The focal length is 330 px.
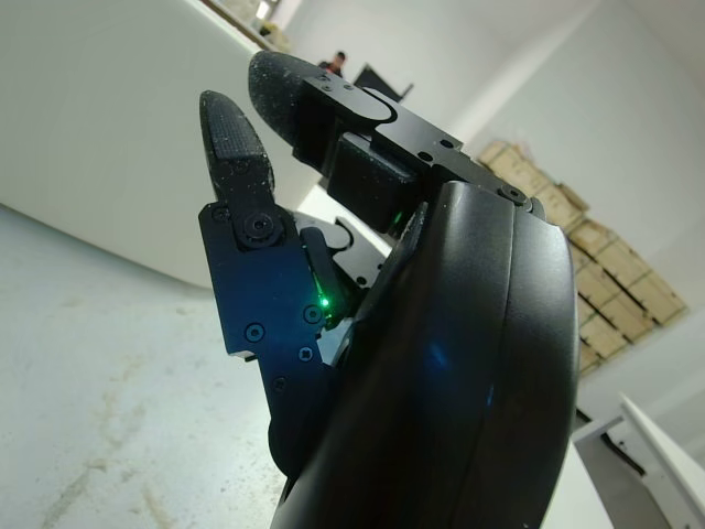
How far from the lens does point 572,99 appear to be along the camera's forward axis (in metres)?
2.417

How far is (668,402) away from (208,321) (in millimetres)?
3657

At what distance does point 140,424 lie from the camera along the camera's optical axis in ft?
0.575

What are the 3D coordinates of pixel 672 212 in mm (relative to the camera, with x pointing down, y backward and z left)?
(-357, -2476, -2543)

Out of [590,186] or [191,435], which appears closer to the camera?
[191,435]

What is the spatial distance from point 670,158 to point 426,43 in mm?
2060

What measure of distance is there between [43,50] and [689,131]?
3603 millimetres

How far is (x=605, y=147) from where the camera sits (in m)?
2.449

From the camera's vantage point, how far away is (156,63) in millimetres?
181

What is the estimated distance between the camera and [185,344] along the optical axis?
228 millimetres

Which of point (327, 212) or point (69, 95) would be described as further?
point (327, 212)

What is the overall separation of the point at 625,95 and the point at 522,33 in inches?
35.65

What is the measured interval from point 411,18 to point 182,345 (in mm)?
3265

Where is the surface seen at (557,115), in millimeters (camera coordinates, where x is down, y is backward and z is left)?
(-1069, -2448, -1617)

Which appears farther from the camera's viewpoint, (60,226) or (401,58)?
(401,58)

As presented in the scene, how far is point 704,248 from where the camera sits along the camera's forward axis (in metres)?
2.434

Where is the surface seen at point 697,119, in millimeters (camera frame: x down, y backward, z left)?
(-1028, -2332, -2638)

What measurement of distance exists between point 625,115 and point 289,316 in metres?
3.316

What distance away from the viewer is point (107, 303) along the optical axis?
21.3 cm

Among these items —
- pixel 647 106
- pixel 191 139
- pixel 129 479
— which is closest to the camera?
pixel 129 479

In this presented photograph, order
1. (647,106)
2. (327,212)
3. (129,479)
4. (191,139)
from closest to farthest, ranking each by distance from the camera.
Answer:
(129,479) → (191,139) → (327,212) → (647,106)

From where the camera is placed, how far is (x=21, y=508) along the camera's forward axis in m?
0.125

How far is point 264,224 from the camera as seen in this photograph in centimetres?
7.8
